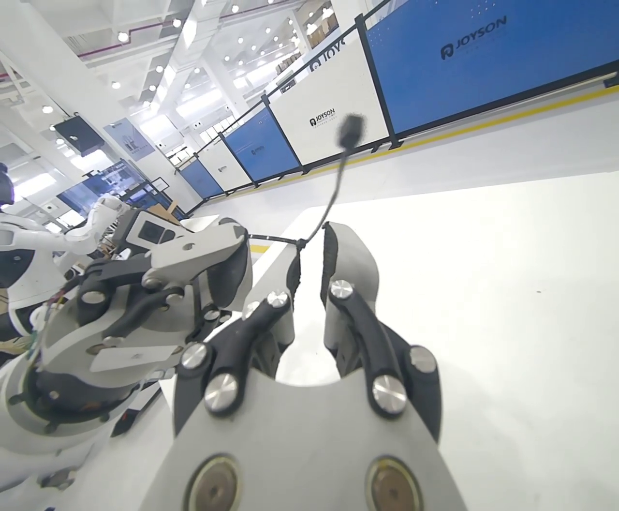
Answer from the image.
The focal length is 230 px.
From where the picture was taken, pixel column 447, row 163 is about 1.67 metres away.
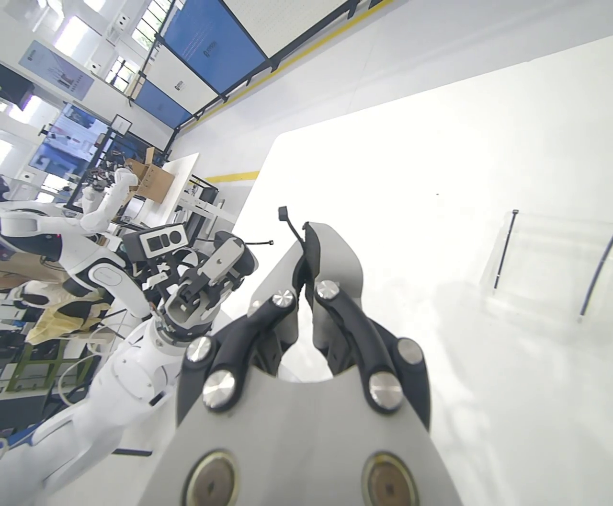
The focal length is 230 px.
From where the picture was taken, pixel column 459, row 21 is about 1.24 metres away.
